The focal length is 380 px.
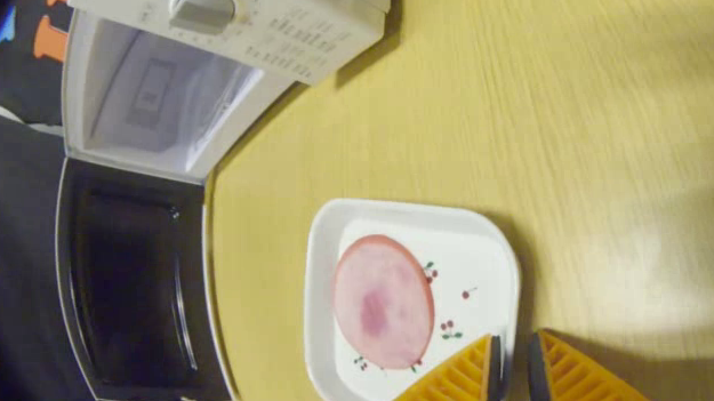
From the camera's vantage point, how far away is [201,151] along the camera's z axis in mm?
380

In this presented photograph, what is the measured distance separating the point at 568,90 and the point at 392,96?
4.02 inches

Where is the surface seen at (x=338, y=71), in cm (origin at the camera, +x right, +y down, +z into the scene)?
(-1.9, -10.3, 25.0)

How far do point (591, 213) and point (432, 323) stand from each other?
85 mm

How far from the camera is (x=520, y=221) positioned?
127 millimetres

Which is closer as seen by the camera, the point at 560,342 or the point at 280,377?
the point at 560,342

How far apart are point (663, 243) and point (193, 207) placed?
0.475 meters

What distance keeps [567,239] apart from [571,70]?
7.7 centimetres

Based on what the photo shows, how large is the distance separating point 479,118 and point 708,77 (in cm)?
9.8

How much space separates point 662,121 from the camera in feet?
0.286

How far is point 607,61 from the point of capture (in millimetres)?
104

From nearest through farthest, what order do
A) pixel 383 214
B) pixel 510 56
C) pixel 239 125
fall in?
pixel 510 56, pixel 383 214, pixel 239 125

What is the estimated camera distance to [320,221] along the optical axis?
7.88 inches

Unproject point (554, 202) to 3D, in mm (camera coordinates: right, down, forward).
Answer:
(70, 1, 117)

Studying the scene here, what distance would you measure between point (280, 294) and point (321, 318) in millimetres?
81

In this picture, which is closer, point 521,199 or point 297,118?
point 521,199

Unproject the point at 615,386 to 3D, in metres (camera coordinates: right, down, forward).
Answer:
(0.065, 0.062, 0.071)

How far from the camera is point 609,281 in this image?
9.7cm

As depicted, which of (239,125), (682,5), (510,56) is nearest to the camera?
(682,5)

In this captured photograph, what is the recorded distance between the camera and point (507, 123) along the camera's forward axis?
137 mm

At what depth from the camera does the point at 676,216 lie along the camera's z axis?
81mm

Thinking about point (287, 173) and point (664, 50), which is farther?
point (287, 173)

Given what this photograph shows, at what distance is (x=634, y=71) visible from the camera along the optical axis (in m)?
0.096
